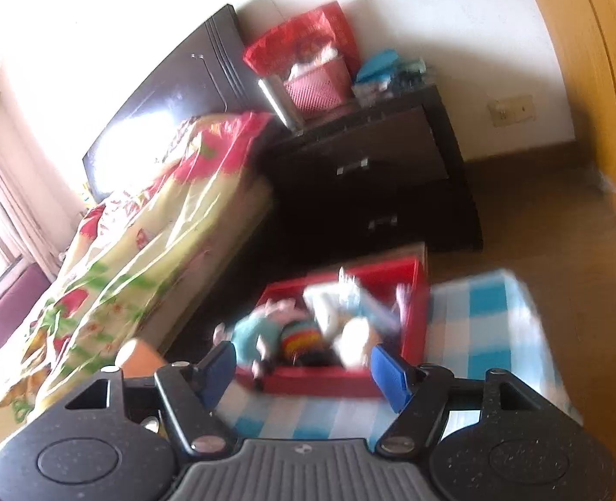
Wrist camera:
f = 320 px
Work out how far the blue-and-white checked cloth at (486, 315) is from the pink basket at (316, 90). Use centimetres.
79.7 centimetres
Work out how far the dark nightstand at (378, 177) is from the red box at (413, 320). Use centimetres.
52.0 centimetres
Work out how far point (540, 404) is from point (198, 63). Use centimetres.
135.0 centimetres
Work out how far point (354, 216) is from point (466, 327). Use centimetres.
57.9 centimetres
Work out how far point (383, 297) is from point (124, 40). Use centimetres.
168.9 centimetres
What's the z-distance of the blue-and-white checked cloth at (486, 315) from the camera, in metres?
0.373 metres
